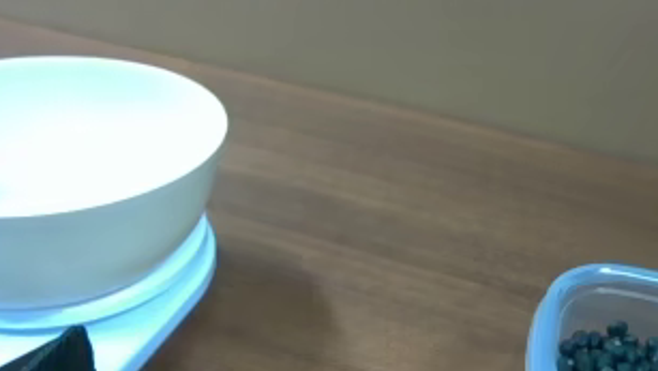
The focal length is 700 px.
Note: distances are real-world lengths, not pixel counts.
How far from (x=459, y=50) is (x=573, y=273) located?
1.071 ft

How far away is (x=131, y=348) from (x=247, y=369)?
56 mm

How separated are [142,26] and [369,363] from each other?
18.65 inches

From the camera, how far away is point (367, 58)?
64.0 cm

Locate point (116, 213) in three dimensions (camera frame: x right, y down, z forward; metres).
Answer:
(-0.085, 0.010, 0.301)

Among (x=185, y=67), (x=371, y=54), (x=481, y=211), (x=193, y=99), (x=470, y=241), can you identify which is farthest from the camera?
(x=185, y=67)

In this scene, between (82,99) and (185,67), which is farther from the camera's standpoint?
(185,67)

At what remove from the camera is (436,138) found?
599 mm

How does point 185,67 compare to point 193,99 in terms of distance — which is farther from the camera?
point 185,67

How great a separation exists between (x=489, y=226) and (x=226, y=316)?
0.194 m

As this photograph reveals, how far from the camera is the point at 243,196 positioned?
0.499 meters

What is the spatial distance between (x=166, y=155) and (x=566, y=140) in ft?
1.196

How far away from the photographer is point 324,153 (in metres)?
0.563

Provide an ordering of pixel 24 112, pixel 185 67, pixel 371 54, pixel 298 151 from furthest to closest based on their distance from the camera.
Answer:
pixel 185 67
pixel 371 54
pixel 298 151
pixel 24 112

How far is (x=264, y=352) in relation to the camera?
372 millimetres

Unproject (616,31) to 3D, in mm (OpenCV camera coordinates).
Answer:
(239, -128, 543)

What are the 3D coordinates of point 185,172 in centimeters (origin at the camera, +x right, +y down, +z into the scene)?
(-6.1, -0.6, 31.5)

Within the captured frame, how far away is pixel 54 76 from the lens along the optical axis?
0.416m

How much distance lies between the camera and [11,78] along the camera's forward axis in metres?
0.409

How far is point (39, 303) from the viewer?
12.81 inches

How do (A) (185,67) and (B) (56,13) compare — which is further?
(B) (56,13)

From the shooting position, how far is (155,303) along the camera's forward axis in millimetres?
364

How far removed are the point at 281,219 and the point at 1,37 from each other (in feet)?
1.356
